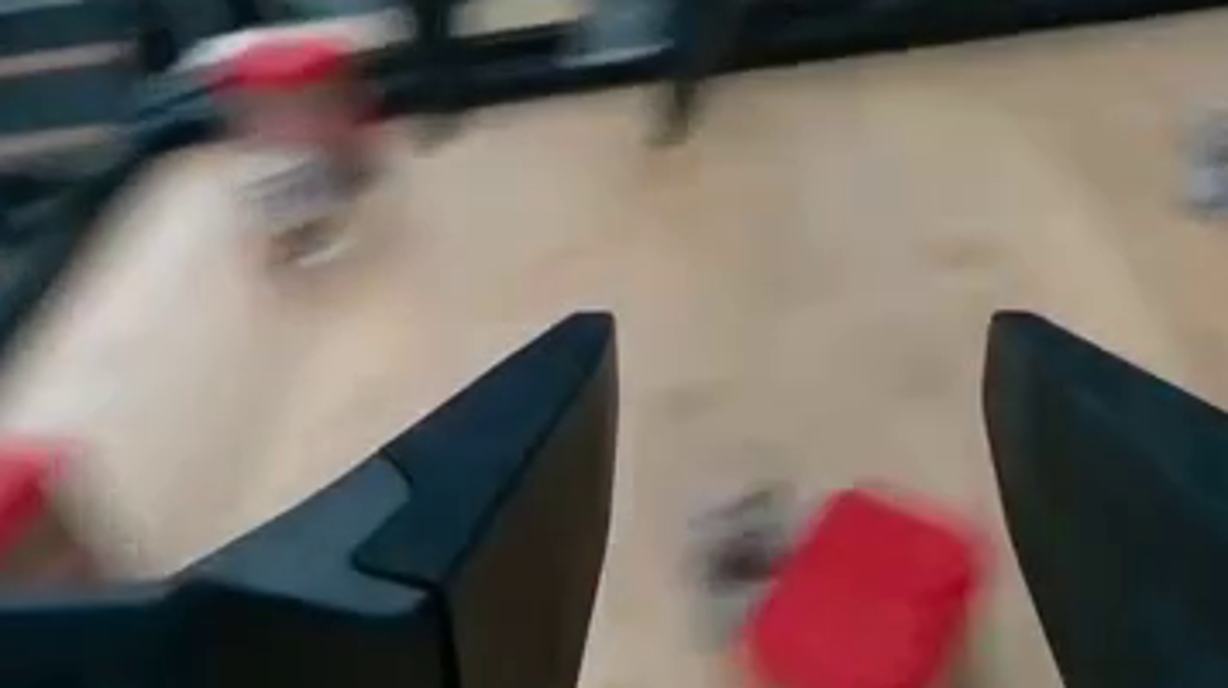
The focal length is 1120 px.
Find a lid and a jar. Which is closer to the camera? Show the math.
Lid: at (861, 617), depth ~ 26.9 cm
Jar: at (300, 108), depth ~ 60.7 cm
Comparison: 26.9 < 60.7
Closer: lid
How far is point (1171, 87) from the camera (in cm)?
61.8
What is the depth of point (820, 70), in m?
0.693
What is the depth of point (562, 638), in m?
0.082
